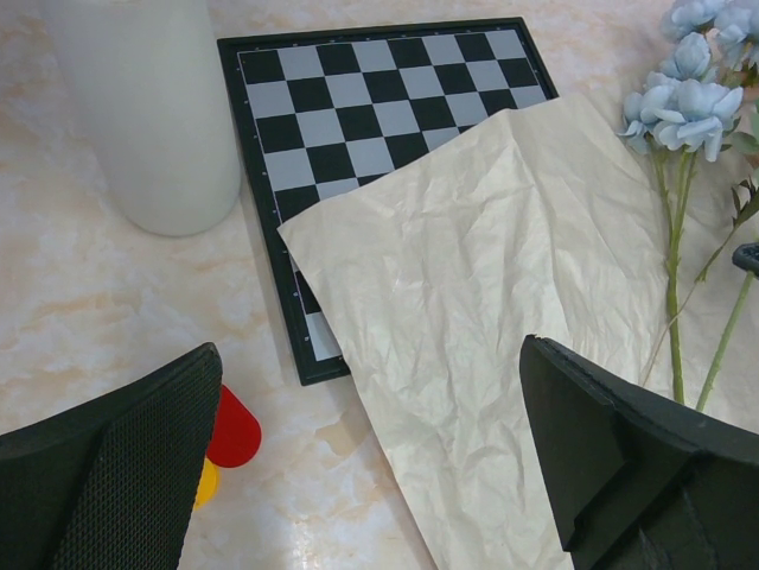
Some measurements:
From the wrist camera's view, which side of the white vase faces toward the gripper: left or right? right
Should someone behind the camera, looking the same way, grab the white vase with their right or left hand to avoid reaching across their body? left
